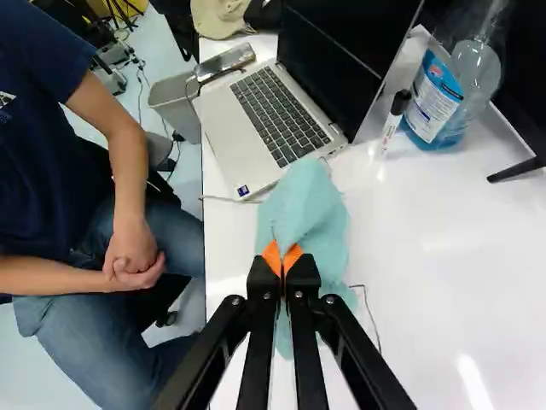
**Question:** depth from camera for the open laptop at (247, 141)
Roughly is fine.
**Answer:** 39 centimeters

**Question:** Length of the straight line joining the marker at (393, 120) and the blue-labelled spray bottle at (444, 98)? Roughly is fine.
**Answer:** 7 centimeters

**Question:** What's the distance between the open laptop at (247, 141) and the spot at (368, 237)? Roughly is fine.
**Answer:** 27 centimeters

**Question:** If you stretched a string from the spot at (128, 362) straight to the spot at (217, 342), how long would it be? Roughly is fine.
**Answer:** 58 centimeters

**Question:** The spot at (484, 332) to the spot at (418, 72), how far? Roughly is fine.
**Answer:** 35 centimeters

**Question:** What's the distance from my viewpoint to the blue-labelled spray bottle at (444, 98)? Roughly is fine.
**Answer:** 25 centimeters

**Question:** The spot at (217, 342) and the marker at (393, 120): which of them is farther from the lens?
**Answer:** The marker at (393, 120)

